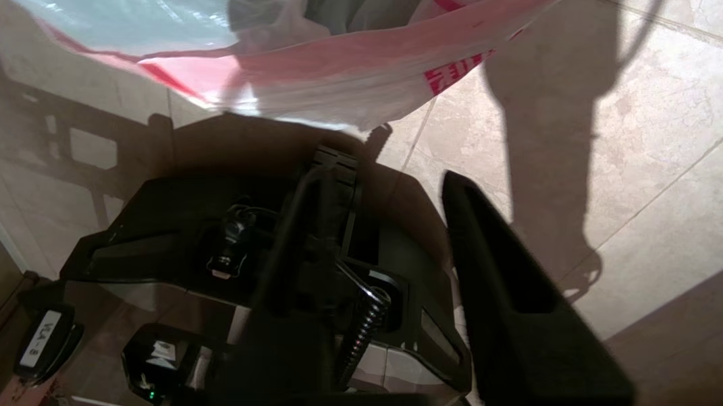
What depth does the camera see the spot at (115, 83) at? Roughly 50.4 cm.
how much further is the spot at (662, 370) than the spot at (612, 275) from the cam Roughly 15.4 cm.
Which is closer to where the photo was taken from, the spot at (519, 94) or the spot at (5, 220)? The spot at (519, 94).
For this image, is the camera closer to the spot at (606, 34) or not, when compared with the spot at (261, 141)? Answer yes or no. Yes.
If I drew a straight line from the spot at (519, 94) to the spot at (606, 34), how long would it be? Roughly 8.7 cm.
